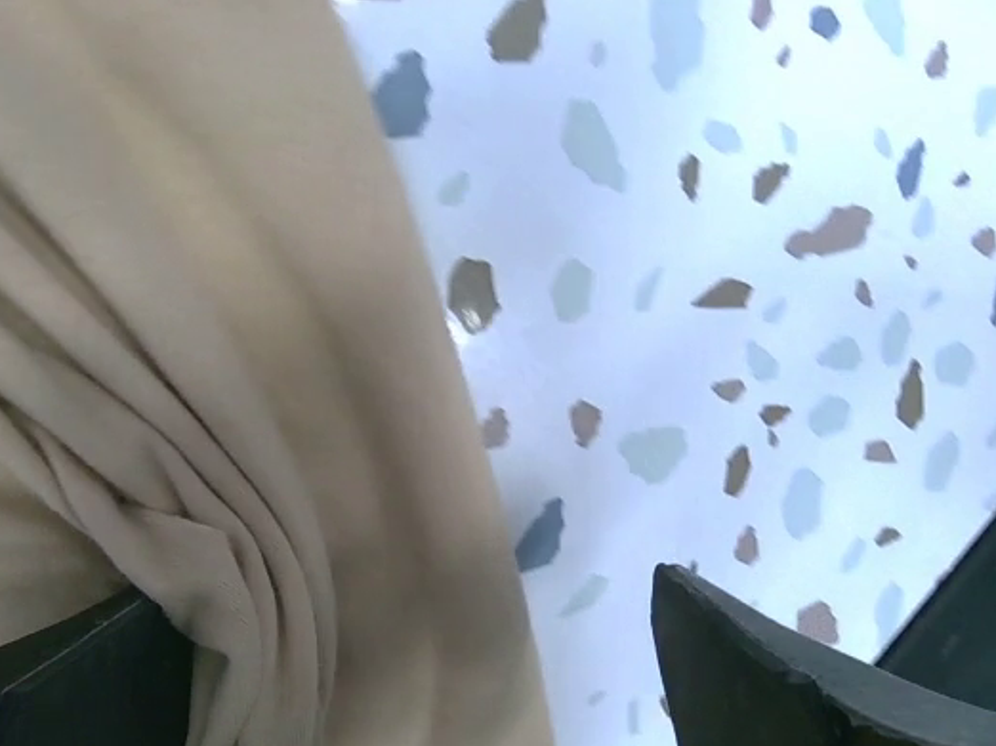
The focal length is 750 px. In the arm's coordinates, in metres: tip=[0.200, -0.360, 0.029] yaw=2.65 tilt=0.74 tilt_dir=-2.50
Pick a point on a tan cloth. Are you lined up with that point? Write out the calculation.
Tan cloth: pixel (153, 359)
Where the gripper would land, going straight down: (409, 556)
Offset right in the picture ≈ -0.049 m
Offset up in the picture ≈ 0.043 m
Picture right, in the arm's axes = (cos(yaw), sin(yaw)) = (cos(2.65), sin(2.65)) = (-0.882, 0.472)
Picture up, in the arm's axes = (-sin(yaw), cos(yaw)) = (-0.472, -0.882)
Move = offset right * picture right + offset up * picture up = -0.049 * (-0.882, 0.472) + 0.043 * (-0.472, -0.882) = (0.023, -0.061) m
New position = tip + move = (0.200, -0.360) + (0.023, -0.061) = (0.223, -0.421) m
Distance to move = sqrt(0.023^2 + (-0.061)^2) = 0.065 m
Lined up (within 0.02 m)? 0.065 >= 0.02, so no
